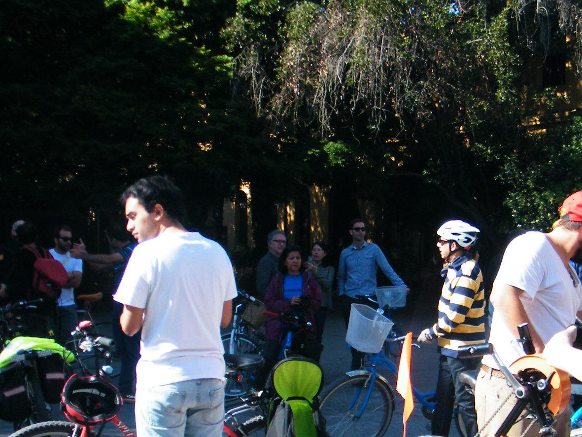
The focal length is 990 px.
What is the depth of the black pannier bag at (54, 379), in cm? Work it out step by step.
Endpoints: (47, 354), (59, 402)
True size ≈ 33.3 cm
Size in the image = √((59 - 47)² + (402 - 354)²) = 49 px
Distance from the camera = focal length × true size / size in the image = 990 × 33.3 / 49 = 672.8 cm
